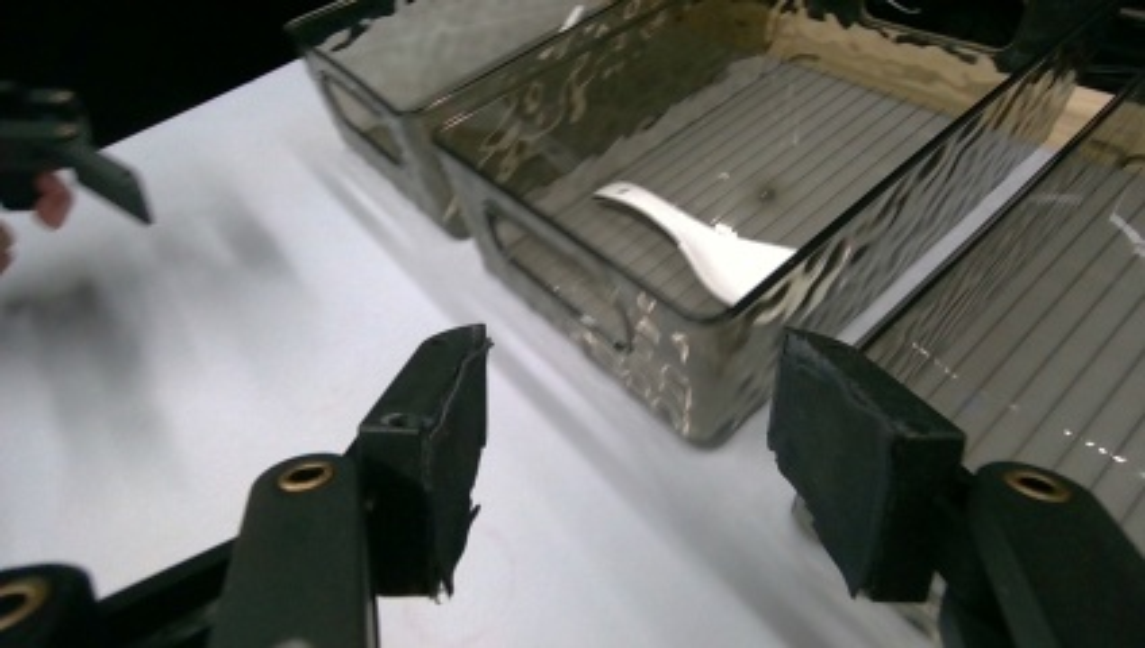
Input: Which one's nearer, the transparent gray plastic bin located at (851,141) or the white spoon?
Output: Pretty sure it's the white spoon.
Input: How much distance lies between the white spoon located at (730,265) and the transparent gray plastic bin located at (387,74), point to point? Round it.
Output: Roughly 28 centimetres in a straight line.
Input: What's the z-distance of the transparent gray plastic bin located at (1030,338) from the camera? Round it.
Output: Around 22 centimetres.
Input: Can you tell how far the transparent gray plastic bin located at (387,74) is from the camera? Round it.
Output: Looks like 39 centimetres.
